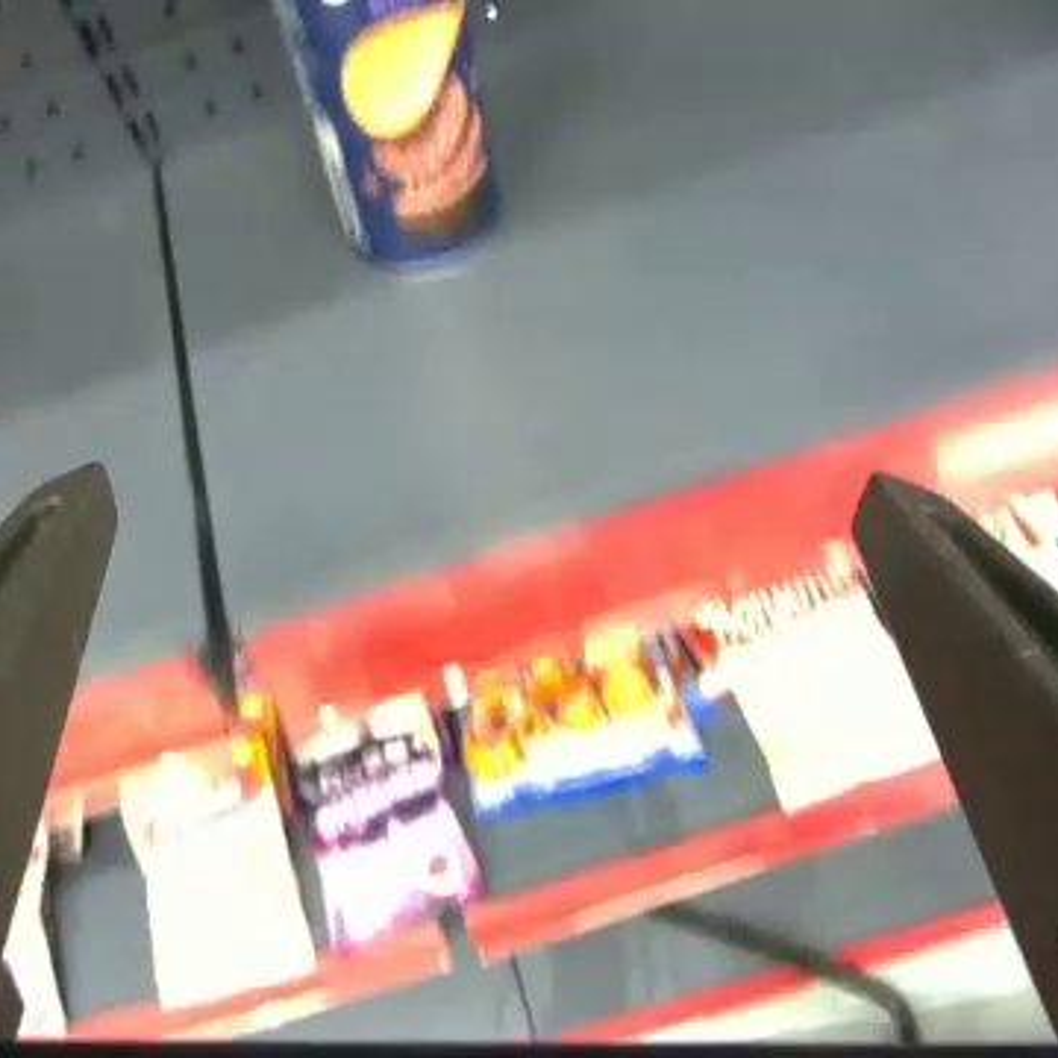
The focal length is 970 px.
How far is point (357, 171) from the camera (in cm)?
37.1
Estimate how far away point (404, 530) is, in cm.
32.6
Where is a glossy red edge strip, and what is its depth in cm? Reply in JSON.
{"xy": [886, 950], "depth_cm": 96.1}
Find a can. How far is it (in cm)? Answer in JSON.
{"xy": [377, 48], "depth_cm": 32.2}
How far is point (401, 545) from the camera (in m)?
0.322
